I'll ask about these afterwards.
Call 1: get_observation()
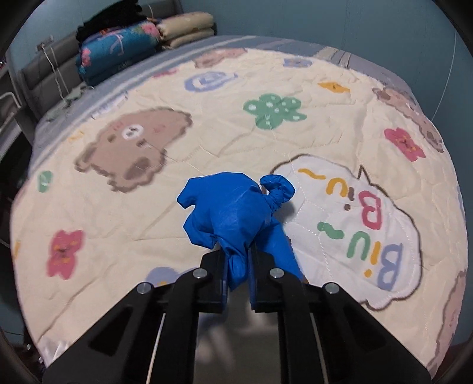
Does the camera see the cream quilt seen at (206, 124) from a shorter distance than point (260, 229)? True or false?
False
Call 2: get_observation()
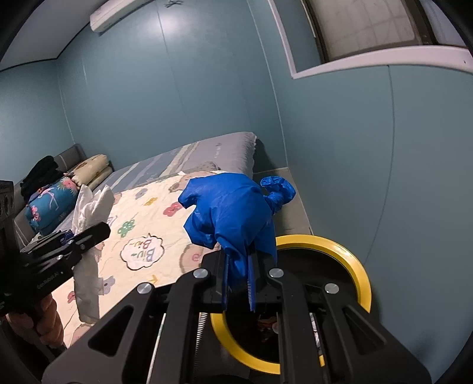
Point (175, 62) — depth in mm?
1343
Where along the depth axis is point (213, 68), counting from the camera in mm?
1374
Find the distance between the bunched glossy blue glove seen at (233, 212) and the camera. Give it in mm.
101
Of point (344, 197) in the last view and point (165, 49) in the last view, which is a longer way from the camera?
point (165, 49) in the last view
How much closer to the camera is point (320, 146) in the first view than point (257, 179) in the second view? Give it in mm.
1568
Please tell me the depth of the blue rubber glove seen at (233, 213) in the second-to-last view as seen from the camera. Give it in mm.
101
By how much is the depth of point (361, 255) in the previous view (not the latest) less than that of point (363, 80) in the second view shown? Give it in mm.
104
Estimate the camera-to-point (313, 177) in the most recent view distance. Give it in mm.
830
